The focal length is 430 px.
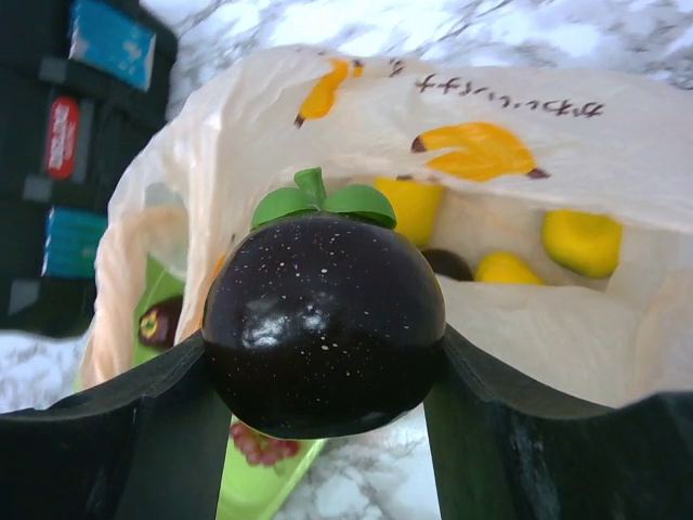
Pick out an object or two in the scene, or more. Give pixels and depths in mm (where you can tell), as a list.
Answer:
- peach-orange plastic bag [541,119]
- dark maroon round fruit [323,314]: 96 mm

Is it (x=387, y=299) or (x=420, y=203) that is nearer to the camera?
(x=387, y=299)

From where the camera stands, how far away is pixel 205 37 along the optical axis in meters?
0.549

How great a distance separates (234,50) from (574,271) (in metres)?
0.464

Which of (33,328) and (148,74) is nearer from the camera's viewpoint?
(33,328)

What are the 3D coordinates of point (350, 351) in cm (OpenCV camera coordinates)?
(0.0, 2.0, 9.7)

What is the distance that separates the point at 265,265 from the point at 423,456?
36.3 cm

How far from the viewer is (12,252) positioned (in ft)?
1.304

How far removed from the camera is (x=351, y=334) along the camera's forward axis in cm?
9.7

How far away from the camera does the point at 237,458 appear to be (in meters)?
0.475

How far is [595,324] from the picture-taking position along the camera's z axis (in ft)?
0.794

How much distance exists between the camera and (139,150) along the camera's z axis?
51.2 centimetres

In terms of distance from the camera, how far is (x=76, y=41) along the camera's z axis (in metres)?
0.422

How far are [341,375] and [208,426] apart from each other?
38 millimetres

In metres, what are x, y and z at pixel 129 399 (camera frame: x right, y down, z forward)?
(-0.038, 0.024, 0.073)

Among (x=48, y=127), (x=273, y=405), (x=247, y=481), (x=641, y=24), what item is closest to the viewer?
(x=273, y=405)

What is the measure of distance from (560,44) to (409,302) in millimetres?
388

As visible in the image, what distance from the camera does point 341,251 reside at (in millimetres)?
101
